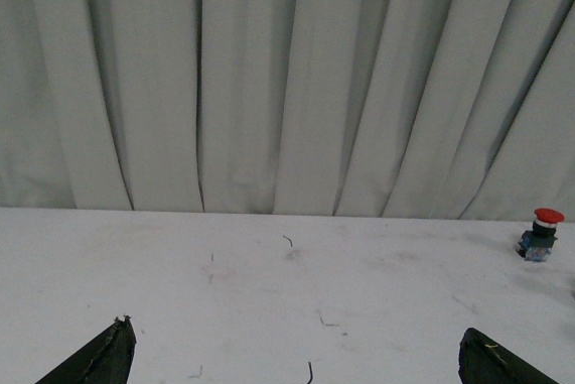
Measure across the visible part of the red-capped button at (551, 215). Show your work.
Actual size ≈ 3.8 cm
Endpoints: (537, 215), (564, 215)
Size in the image = 564 − 537 = 27 px
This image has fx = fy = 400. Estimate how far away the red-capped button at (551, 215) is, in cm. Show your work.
Distance = focal length × actual size / size in the image = 400 × 3.8 / 27 = 56.3 cm
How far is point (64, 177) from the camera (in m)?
0.670
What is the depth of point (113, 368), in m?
0.088
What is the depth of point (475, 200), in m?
0.688
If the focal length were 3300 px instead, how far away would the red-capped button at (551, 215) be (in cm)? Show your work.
Distance = focal length × actual size / size in the image = 3300 × 3.8 / 27 = 464.4 cm
